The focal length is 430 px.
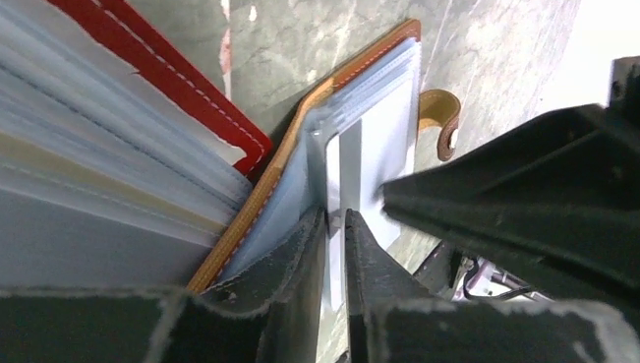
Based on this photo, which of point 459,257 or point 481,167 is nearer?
point 481,167

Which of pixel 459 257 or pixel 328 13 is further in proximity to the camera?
pixel 459 257

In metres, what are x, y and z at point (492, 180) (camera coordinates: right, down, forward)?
(0.063, 0.000, 0.149)

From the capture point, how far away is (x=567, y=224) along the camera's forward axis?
113 millimetres

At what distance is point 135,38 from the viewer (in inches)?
3.04

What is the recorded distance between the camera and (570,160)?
13.6cm

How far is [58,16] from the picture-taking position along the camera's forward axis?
0.066 metres

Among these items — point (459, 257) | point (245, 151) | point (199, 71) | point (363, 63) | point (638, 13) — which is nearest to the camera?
point (199, 71)

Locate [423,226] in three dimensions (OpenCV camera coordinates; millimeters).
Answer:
(38, 17, 155)

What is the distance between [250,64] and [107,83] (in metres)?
0.041

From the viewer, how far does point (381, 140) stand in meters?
0.160

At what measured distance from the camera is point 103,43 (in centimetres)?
7.3

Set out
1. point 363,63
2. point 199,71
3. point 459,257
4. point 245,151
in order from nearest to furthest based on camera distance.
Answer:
point 199,71 → point 245,151 → point 363,63 → point 459,257

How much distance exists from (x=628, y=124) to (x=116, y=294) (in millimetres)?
154

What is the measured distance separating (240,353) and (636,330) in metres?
0.115

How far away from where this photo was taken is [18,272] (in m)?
0.071

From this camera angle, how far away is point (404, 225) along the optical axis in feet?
0.533

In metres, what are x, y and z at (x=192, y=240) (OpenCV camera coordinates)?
(-0.029, 0.014, 0.101)

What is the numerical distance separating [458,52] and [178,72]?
0.180 m

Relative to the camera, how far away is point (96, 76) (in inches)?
2.87

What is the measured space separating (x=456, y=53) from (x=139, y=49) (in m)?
0.186

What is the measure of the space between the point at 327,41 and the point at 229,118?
0.046 meters
